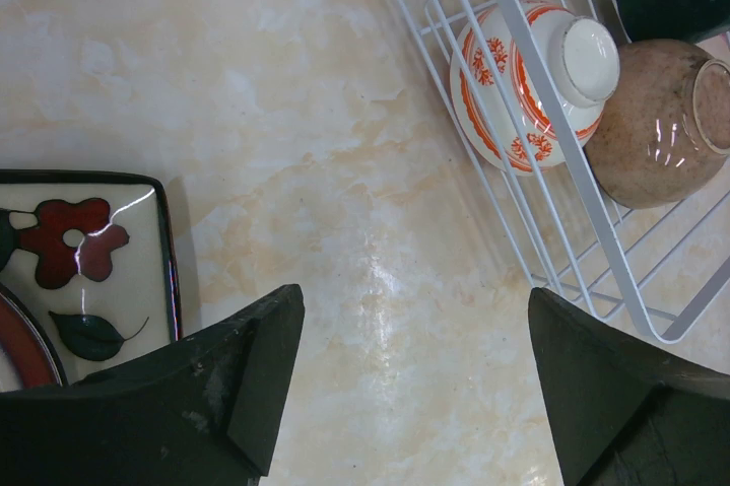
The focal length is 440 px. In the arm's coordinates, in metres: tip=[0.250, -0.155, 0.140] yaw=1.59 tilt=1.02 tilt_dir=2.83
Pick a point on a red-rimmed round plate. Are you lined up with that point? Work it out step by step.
Red-rimmed round plate: pixel (17, 364)
Spot straight below the gripper: (313, 288)
Offset right in the picture ≈ -0.129 m
Offset up in the picture ≈ -0.030 m
Picture right, in the arm's axes = (cos(yaw), sin(yaw)) = (cos(1.59), sin(1.59)) = (-0.019, 1.000)
Picture up, in the arm's axes = (-sin(yaw), cos(yaw)) = (-1.000, -0.019)
Move = offset right × picture right + offset up × picture up = -0.129 × (-0.019, 1.000) + (-0.030) × (-1.000, -0.019) = (0.032, -0.128) m
Goal = tip + move = (0.250, -0.155) + (0.032, -0.128) = (0.282, -0.283) m
Distance to move = √(0.032² + (-0.128)²) = 0.132 m
Lined up (within 0.02 m)? 0.132 ≥ 0.02, so no
